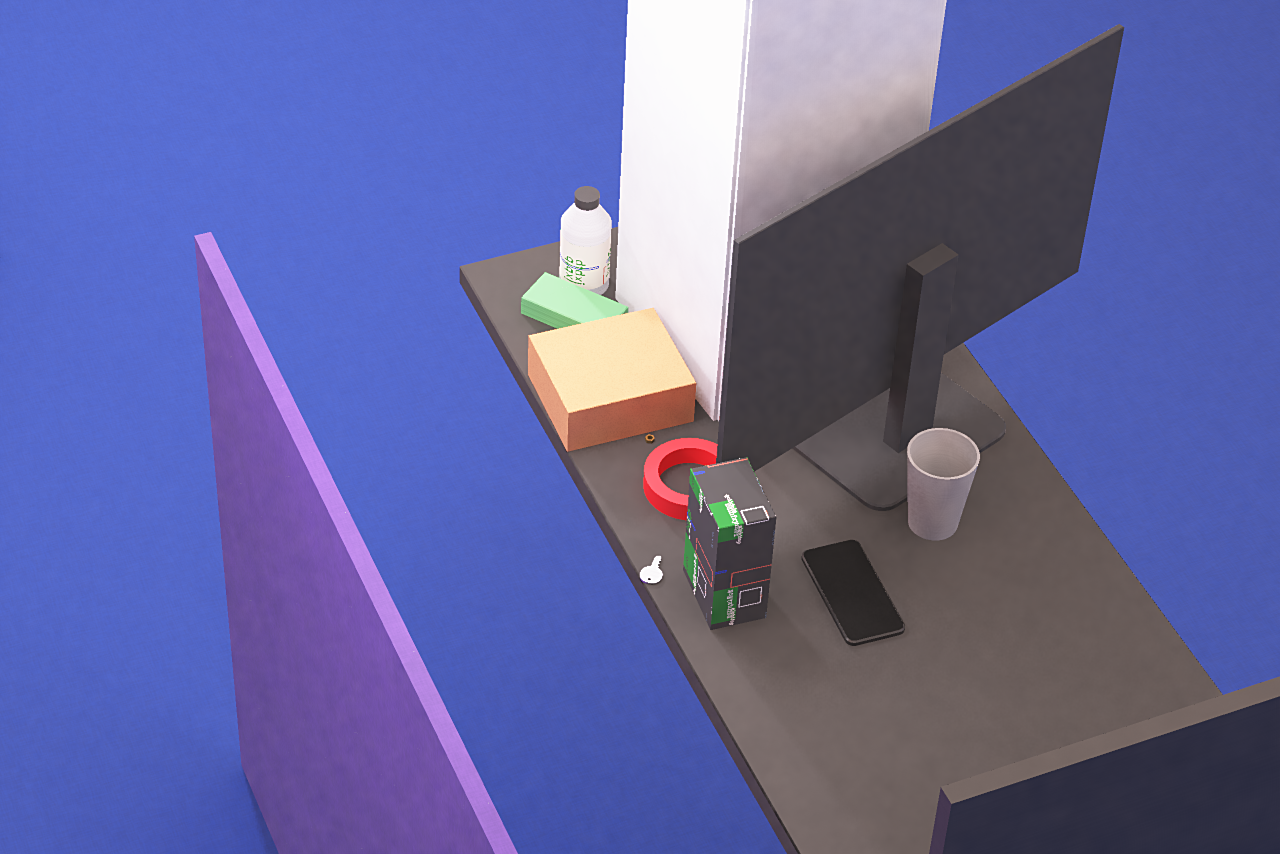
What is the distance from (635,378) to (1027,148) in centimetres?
51.4

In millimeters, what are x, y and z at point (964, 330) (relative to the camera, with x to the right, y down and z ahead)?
(371, -110, 3347)

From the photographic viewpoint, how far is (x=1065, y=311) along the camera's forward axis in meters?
4.789

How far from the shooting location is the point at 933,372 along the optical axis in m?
3.295

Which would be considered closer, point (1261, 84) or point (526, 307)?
point (526, 307)

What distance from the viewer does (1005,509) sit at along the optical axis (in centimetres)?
330.2

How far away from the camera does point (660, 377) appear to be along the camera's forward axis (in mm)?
3344

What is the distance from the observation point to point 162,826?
13.013 ft

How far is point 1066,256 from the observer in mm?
3416

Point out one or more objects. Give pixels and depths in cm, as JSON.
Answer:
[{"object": "block", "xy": [566, 303], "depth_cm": 348.1}, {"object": "bottle", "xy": [586, 242], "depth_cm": 346.7}]

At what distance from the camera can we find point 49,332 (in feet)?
15.289

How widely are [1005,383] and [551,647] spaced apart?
0.918 meters

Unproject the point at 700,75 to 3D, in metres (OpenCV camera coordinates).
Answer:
(0.065, -0.375, 3.122)

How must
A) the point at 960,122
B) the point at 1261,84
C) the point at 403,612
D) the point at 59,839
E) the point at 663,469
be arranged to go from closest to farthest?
the point at 960,122, the point at 663,469, the point at 59,839, the point at 403,612, the point at 1261,84

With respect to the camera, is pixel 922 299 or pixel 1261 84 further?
pixel 1261 84

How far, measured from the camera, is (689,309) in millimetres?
3345

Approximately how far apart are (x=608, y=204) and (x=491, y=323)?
1.469 metres

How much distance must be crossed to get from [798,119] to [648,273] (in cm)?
36.9
